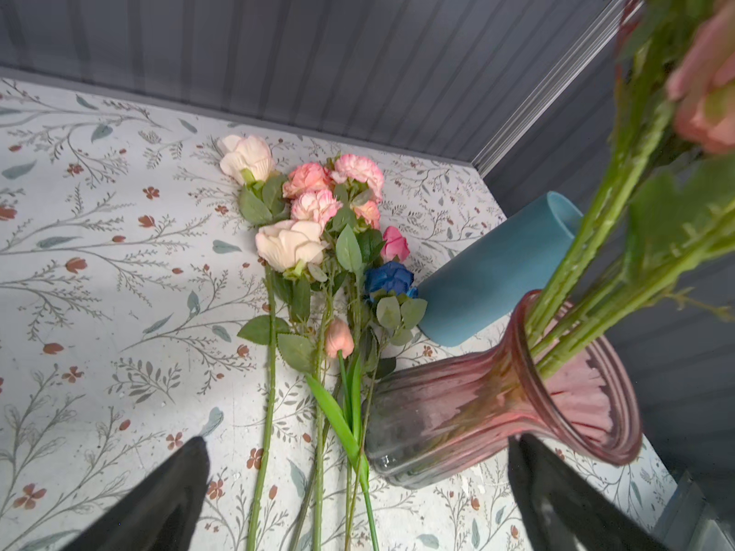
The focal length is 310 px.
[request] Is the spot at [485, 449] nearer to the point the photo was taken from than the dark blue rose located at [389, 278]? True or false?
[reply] True
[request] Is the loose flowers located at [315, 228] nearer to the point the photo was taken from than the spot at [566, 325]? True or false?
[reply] False
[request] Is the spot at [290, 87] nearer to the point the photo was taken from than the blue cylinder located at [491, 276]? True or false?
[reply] False
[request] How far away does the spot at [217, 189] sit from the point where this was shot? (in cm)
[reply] 39.4 cm
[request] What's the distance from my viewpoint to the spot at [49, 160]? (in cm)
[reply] 31.1 cm
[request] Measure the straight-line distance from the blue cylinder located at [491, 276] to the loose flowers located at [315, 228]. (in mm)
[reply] 201 mm
